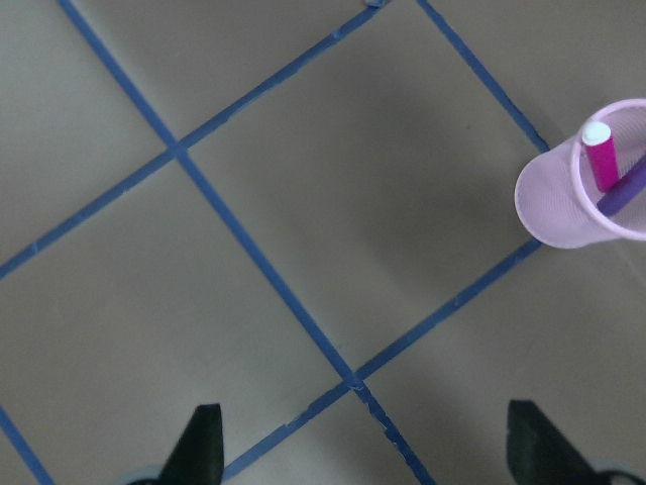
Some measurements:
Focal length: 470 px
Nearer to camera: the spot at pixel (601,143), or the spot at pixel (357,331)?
The spot at pixel (601,143)
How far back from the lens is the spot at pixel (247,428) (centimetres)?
36.6 cm
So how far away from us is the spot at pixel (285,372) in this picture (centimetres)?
37.0 cm
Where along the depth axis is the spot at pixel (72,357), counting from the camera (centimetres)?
37.0 cm
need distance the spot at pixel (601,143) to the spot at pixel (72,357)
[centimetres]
40.2 cm
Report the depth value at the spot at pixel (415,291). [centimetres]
37.6 cm
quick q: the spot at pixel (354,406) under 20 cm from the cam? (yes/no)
No
